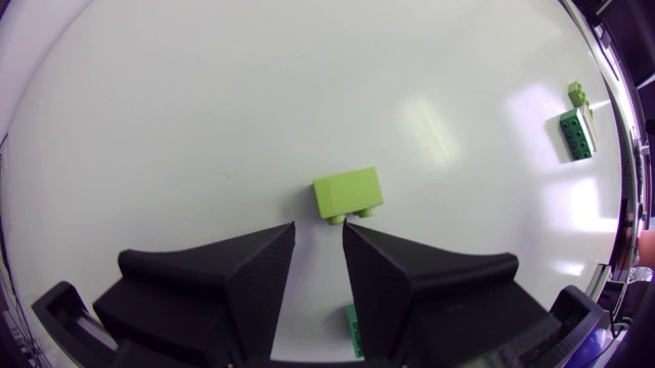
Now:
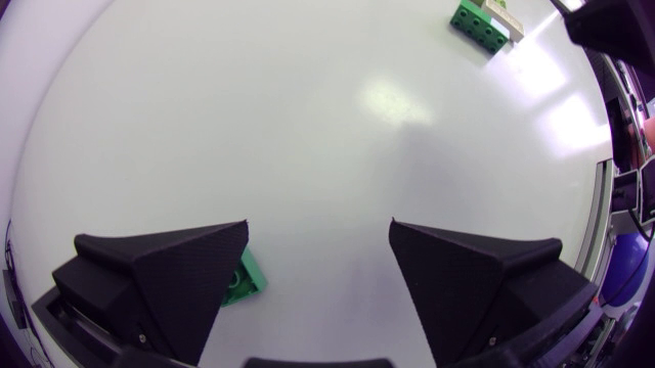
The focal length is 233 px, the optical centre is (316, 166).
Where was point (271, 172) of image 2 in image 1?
[433, 228]
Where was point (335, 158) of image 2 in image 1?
[479, 228]
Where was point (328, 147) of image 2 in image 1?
[478, 217]
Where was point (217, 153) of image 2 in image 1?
[384, 191]
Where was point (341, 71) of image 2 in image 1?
[499, 144]
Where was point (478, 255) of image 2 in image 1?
on the gripper
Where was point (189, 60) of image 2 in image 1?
[352, 48]
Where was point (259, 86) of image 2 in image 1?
[438, 128]
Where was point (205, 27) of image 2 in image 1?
[370, 12]
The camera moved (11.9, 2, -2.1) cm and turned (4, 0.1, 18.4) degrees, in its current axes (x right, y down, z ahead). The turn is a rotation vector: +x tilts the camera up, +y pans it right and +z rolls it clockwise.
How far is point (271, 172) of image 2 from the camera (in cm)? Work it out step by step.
Match in image 1: (433, 228)
Lens distortion: too large to triangulate
Estimated depth: about 15.7 cm
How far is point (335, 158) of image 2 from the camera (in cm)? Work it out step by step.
Match in image 1: (479, 228)
Lens distortion: too large to triangulate
Estimated depth: about 15.8 cm
